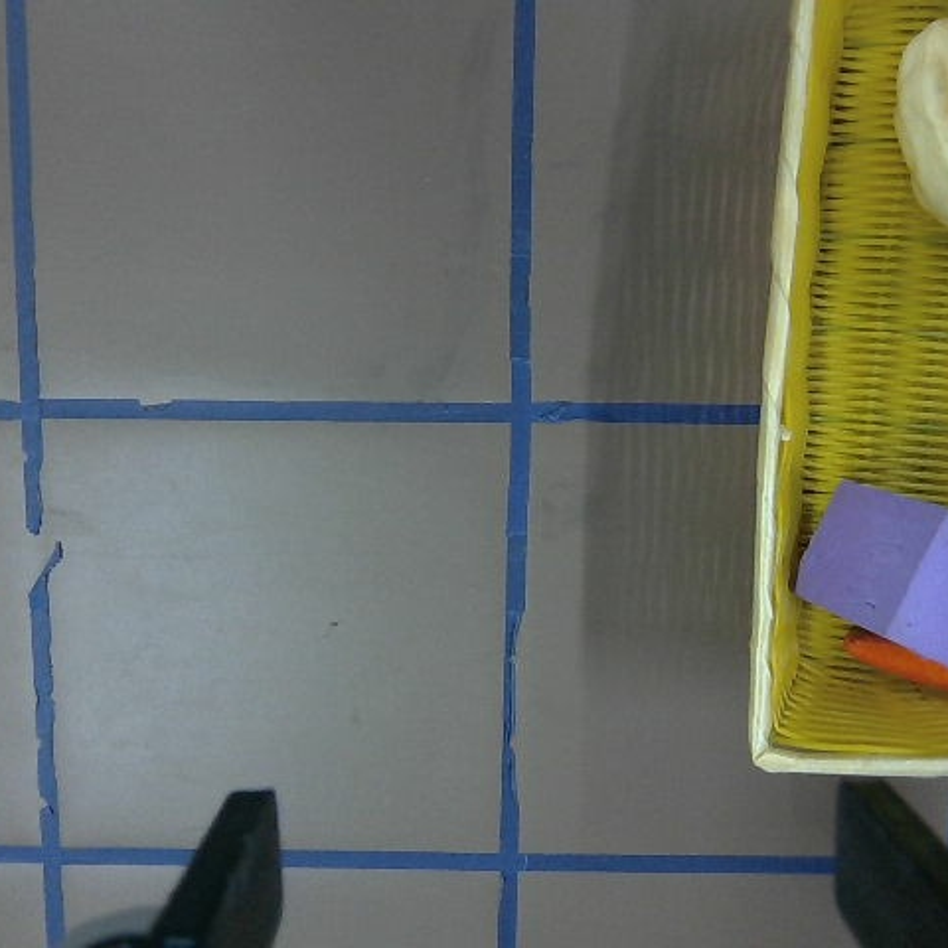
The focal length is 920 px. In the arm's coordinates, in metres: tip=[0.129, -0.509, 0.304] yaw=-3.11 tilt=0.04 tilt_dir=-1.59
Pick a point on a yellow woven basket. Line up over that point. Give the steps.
Yellow woven basket: pixel (939, 360)
Going straight down, the gripper lands at: (512, 554)
Offset right in the picture ≈ 0.207 m
Offset up in the picture ≈ 0.093 m
Picture right, in the arm's axes = (cos(yaw), sin(yaw)) = (cos(-3.11), sin(-3.11)) = (-1.000, -0.032)
Picture up, in the arm's axes = (-sin(yaw), cos(yaw)) = (0.032, -1.000)
Move = offset right × picture right + offset up × picture up = 0.207 × (-1.000, -0.032) + 0.093 × (0.032, -1.000) = (-0.204, -0.100) m
Target = tip + move = (0.129, -0.509) + (-0.204, -0.100) = (-0.075, -0.609) m
Length of the move = √((-0.204)² + (-0.100)²) = 0.227 m
Lined up before moving (within 0.02 m)? 0.227 ≥ 0.02, so no
